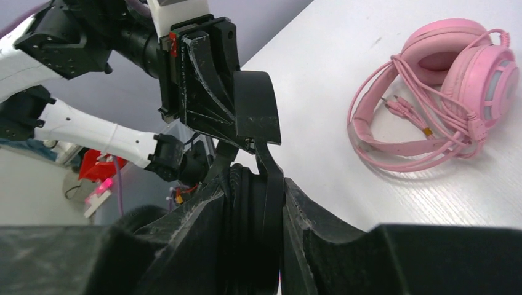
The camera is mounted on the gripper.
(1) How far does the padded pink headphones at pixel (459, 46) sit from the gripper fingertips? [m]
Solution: Close to 0.33 meters.
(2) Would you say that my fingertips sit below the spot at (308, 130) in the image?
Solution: Yes.
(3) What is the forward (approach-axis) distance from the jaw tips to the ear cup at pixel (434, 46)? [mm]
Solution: Around 231 millimeters to go.
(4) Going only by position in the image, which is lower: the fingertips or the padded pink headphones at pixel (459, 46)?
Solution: In the image, the fingertips appear lower than the padded pink headphones at pixel (459, 46).
